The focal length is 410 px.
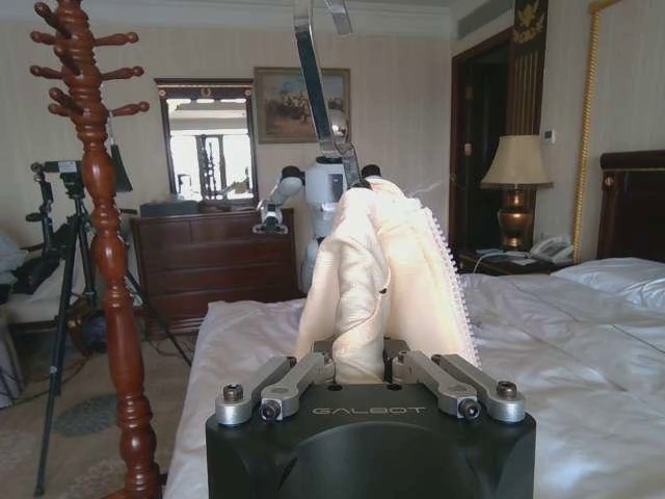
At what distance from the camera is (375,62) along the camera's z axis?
353.0 cm

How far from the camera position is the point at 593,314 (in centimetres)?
137.1

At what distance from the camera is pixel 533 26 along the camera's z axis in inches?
103.77

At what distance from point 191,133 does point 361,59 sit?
1.558 m

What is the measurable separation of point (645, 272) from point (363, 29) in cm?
283.9

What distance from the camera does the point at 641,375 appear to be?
3.253ft

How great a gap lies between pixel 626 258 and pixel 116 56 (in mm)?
3590

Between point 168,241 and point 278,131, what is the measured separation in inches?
50.73

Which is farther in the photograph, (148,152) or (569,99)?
(148,152)

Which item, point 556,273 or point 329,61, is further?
point 329,61

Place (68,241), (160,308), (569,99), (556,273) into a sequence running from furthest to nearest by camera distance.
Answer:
1. (160,308)
2. (569,99)
3. (556,273)
4. (68,241)

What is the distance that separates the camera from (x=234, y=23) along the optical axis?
321.5 centimetres

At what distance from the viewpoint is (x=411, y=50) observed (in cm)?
358.0

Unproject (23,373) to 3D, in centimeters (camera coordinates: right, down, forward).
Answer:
(-191.4, 73.1, 249.2)

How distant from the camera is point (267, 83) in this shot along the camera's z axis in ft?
10.976

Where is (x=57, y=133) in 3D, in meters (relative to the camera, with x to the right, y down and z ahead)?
(-2.104, -0.920, 3.078)

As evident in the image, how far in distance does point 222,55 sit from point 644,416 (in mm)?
3431

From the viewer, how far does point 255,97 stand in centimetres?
334.1

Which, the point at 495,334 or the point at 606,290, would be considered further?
the point at 606,290

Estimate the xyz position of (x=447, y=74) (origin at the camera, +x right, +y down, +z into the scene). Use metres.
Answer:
(1.017, -1.632, 3.687)

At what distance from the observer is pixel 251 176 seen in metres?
3.429

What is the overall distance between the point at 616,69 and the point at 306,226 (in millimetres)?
2390

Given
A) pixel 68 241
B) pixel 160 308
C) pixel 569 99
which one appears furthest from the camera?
pixel 160 308
